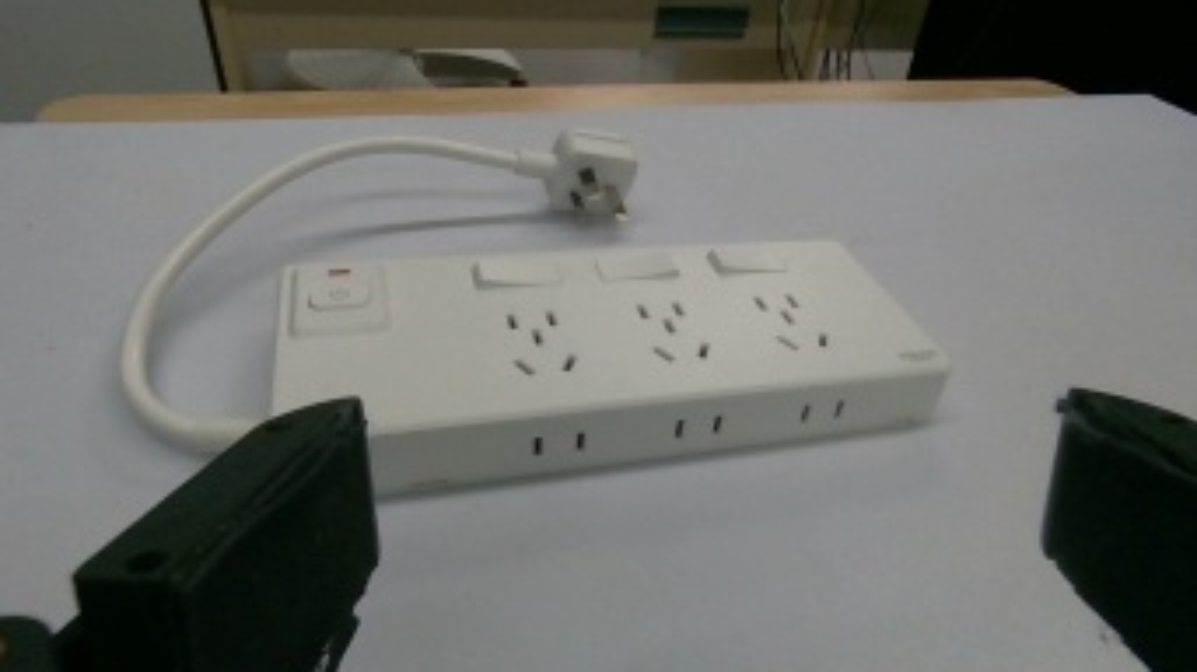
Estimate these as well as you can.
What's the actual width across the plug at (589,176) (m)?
0.037
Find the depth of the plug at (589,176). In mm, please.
330
